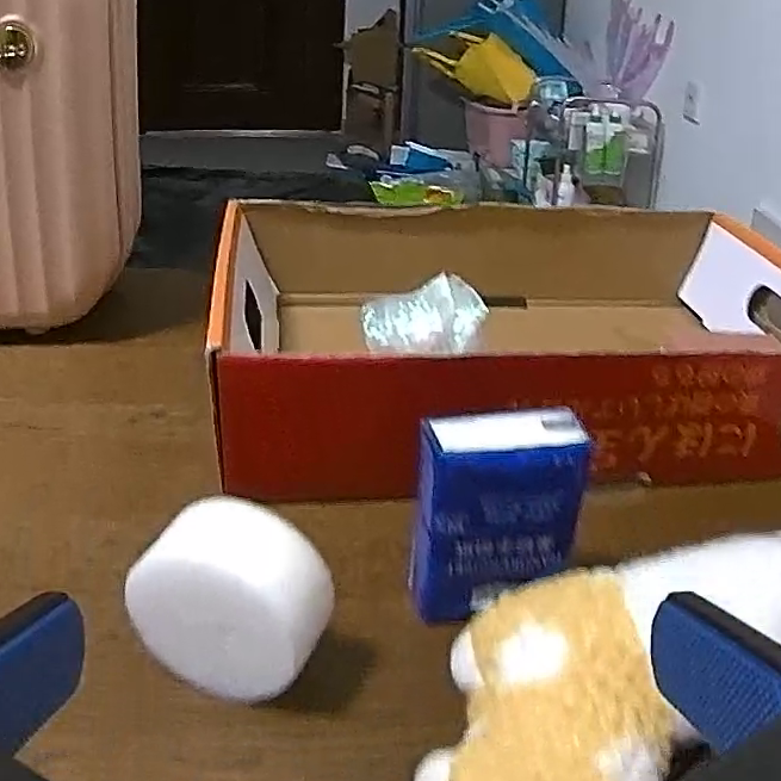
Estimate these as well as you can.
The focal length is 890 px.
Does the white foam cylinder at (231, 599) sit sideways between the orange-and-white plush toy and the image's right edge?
no
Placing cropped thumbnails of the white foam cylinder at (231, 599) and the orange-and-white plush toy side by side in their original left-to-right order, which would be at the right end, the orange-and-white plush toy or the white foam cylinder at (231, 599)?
the orange-and-white plush toy
